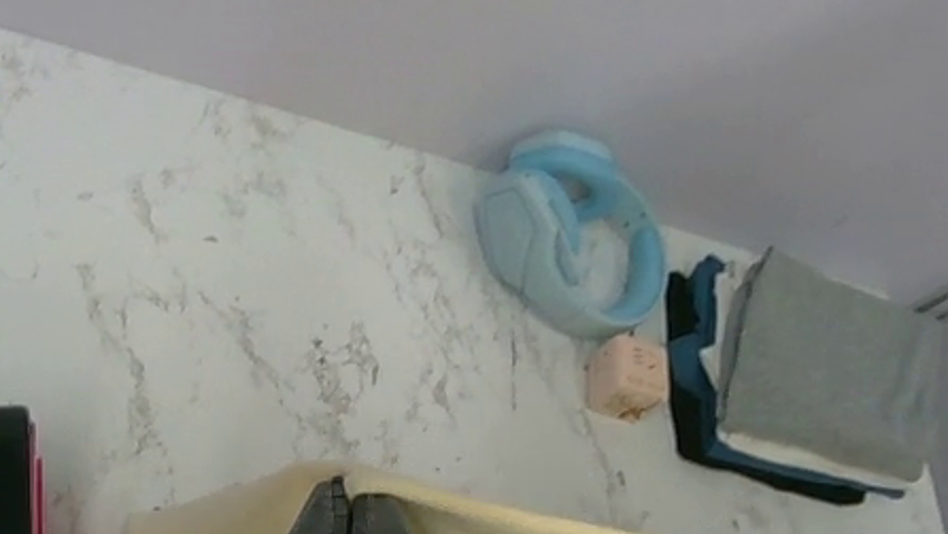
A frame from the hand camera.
Prompt: If this photo were rotated 90 degrees clockwise, would the small pinkish cube at pixel 628,377 end up nearer the bottom or top?
1: top
2: bottom
Response: 2

Prompt: A crop window starts centred on the image; to bring it closer to the grey t-shirt at pixel 827,360, should it slide left or right?
1: right
2: left
Response: 1

Prompt: Gust hitting the small pinkish cube at pixel 628,377 on its centre-facing side: would it move right or left in the photo?
1: right
2: left
Response: 1

